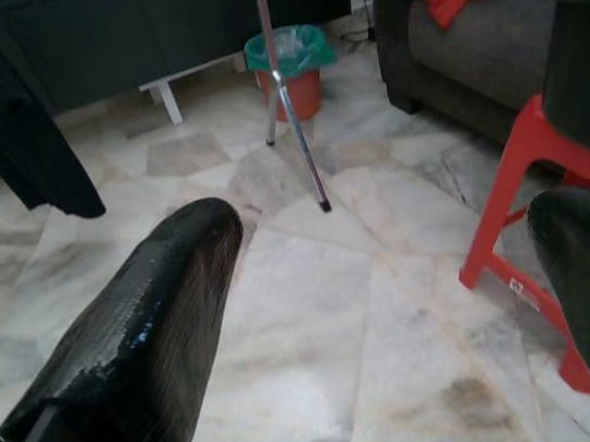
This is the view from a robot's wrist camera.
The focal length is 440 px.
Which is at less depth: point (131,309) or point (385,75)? Point (131,309).
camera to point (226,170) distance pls 1.31 meters.
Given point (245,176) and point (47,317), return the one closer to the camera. Point (47,317).
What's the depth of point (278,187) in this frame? 1.20 meters.
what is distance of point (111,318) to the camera 0.06 meters.
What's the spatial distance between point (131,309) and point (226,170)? 1.27 meters.
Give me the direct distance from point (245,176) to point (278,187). 0.12 meters.
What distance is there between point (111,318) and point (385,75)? 1.36 meters.
